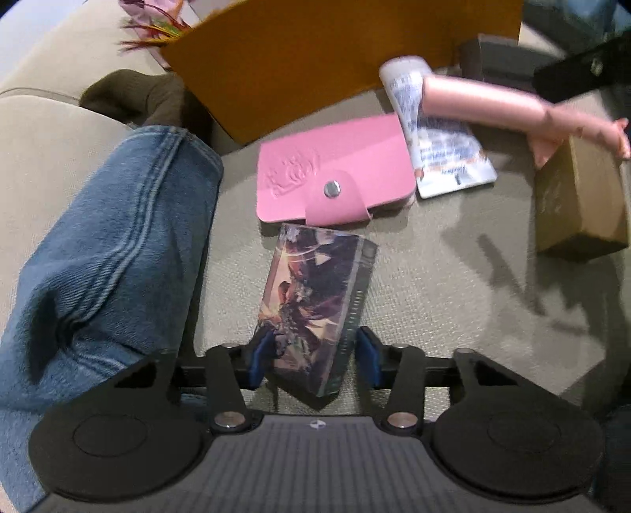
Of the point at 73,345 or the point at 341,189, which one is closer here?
the point at 73,345

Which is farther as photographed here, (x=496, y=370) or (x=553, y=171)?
(x=553, y=171)

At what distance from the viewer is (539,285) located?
144 mm

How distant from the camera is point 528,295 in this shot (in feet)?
0.477

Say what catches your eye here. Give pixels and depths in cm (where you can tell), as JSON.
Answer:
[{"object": "pink snap wallet", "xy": [335, 174], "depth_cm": 18.4}, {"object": "picture-printed card box", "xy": [312, 304], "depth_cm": 14.7}, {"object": "white lotion tube", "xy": [442, 146], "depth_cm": 17.5}, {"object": "tan box", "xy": [580, 201]}]

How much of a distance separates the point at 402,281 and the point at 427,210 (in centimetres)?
5.0

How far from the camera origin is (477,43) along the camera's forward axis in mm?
129

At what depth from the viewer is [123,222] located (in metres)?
0.144

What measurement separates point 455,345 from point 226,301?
0.516 feet

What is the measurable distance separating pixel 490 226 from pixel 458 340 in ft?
0.246

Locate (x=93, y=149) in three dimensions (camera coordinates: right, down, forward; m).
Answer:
(-0.269, -0.136, 0.257)

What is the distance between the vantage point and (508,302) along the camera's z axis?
0.488 feet

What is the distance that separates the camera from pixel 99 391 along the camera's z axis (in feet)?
0.194

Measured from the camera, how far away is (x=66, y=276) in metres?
0.095

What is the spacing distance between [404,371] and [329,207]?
0.121 metres

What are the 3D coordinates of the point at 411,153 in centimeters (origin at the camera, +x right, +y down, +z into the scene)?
(6.3, -7.5, 18.3)

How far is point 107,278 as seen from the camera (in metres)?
0.111

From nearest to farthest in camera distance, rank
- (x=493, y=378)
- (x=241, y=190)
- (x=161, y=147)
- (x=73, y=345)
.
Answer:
(x=493, y=378) < (x=73, y=345) < (x=161, y=147) < (x=241, y=190)
